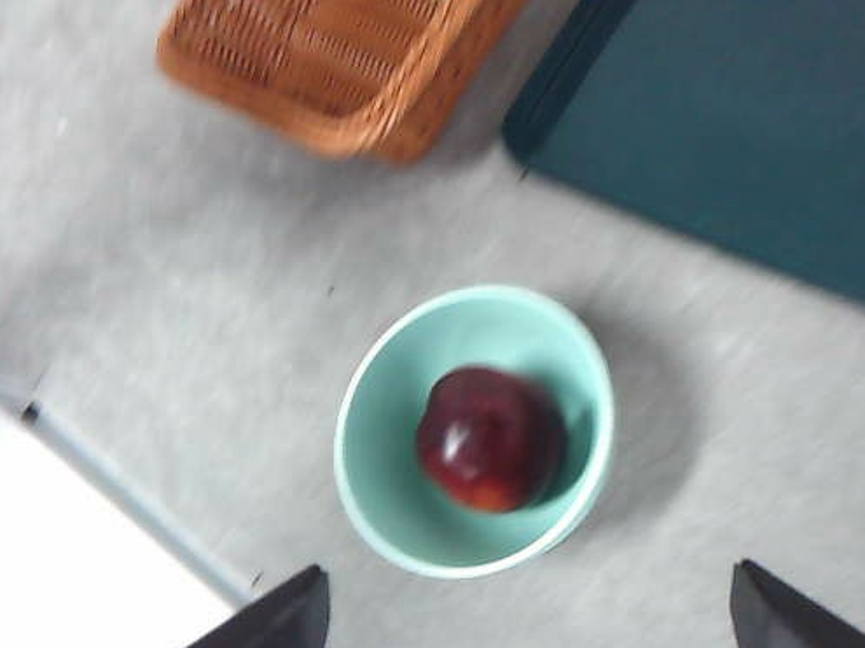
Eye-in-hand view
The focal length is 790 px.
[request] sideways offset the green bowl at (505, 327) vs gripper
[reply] 1.1 centimetres to the left
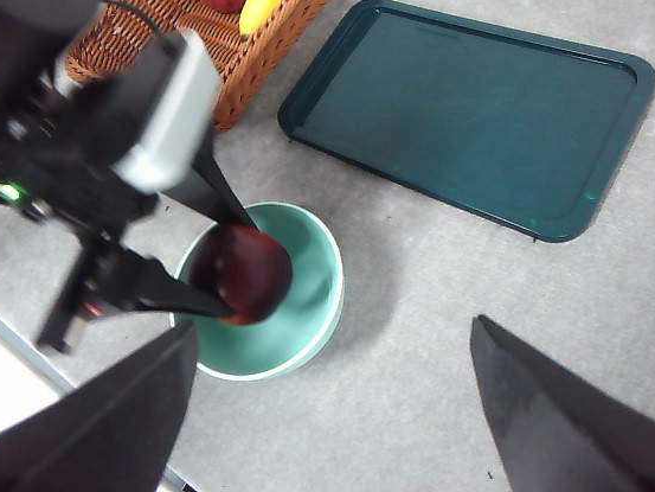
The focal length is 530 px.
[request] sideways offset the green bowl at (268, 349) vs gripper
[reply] 4.6 centimetres to the left
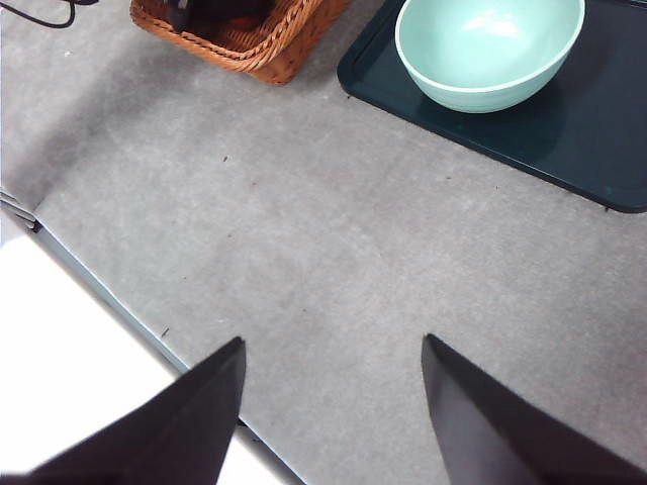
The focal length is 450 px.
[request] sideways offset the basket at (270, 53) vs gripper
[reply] 4.7 centimetres to the left
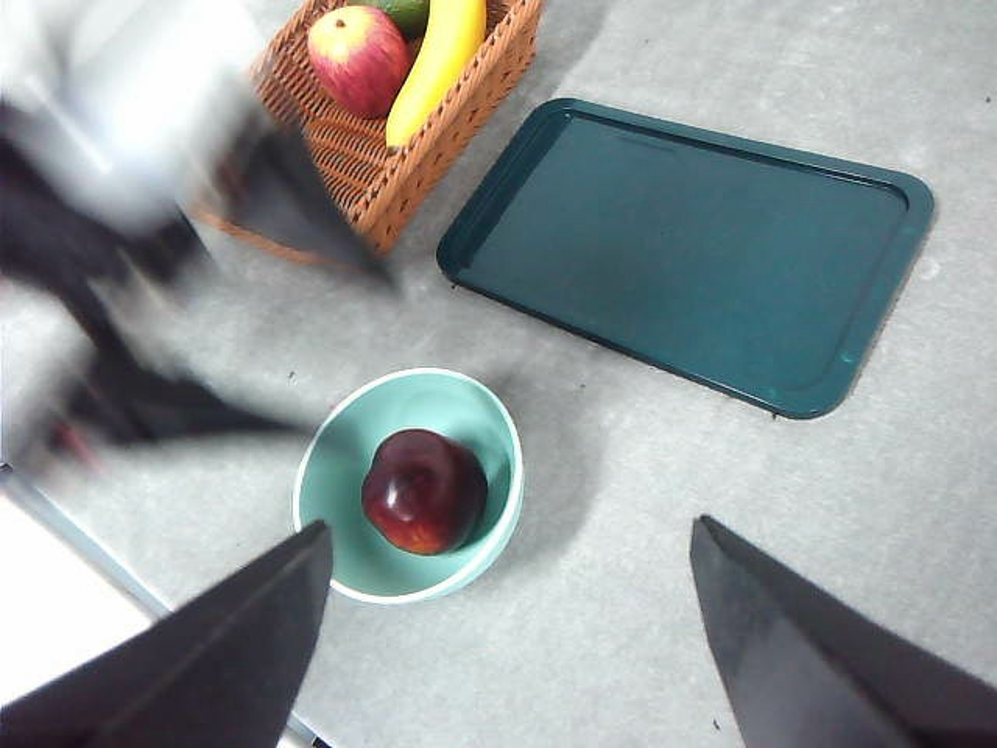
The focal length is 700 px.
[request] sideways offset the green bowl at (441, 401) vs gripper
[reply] 4.0 centimetres to the left
